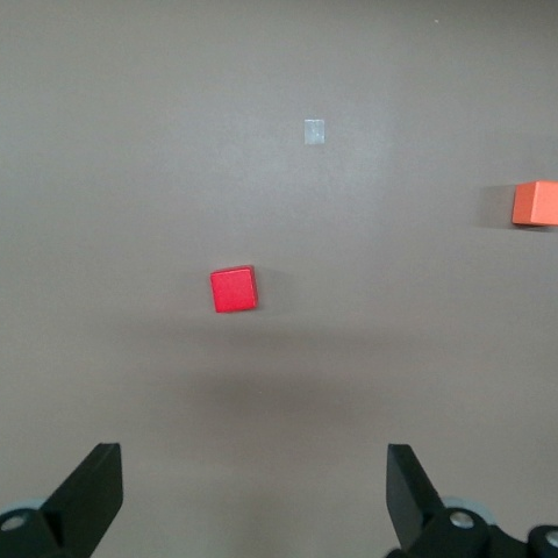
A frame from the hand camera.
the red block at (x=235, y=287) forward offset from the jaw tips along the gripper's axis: 378 mm
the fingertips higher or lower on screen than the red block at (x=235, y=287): lower
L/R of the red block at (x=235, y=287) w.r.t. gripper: left
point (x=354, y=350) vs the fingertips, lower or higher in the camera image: higher
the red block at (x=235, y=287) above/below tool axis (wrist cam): up: 25 mm
